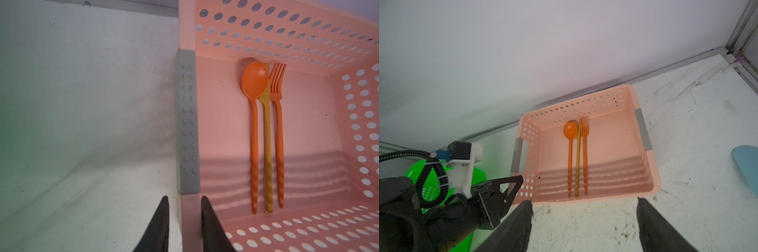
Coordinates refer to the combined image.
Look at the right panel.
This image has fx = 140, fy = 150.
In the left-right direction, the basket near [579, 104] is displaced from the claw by 0.2cm to the left.
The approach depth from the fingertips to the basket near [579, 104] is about 28.4cm.
